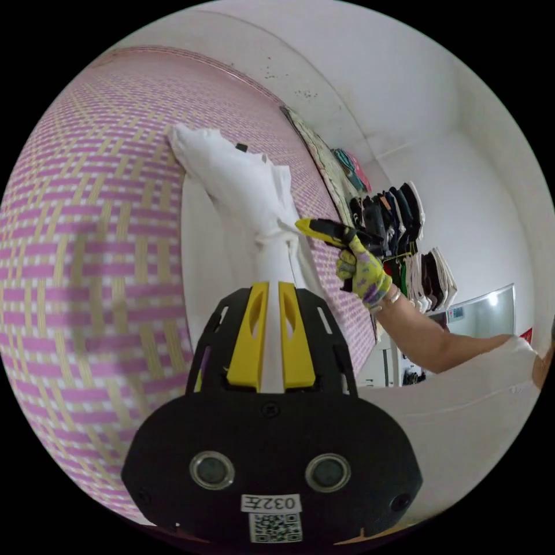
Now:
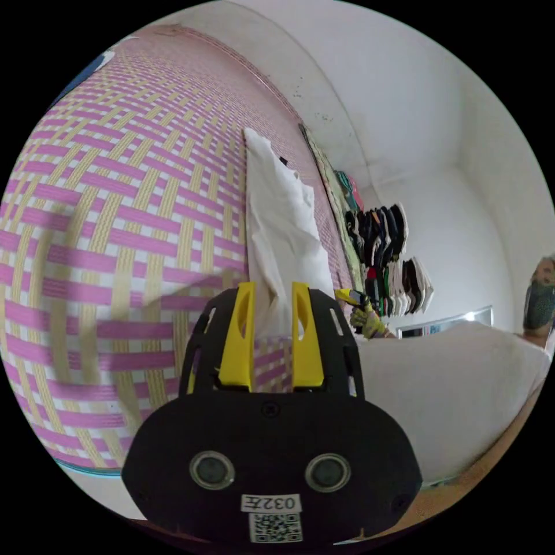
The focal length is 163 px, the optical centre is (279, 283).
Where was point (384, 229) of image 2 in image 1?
[397, 216]
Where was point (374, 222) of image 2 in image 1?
[384, 209]
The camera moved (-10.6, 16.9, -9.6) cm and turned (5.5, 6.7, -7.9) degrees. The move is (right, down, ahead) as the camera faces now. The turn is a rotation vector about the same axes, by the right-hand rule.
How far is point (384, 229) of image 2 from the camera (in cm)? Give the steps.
In image 1: (397, 216)
Lens distortion: too large to triangulate
Estimated depth: about 105.6 cm
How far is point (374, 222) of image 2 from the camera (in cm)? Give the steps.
In image 1: (384, 209)
Lens distortion: too large to triangulate
Estimated depth: about 107.2 cm
